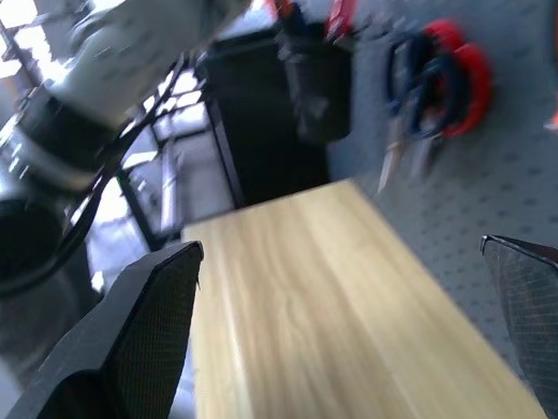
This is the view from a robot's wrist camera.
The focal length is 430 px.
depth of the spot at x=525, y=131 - 26.6 cm
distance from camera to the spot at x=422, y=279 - 48.4 cm
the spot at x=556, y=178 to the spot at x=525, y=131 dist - 3.7 cm
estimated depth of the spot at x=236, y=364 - 44.3 cm
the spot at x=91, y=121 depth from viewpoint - 26.6 cm
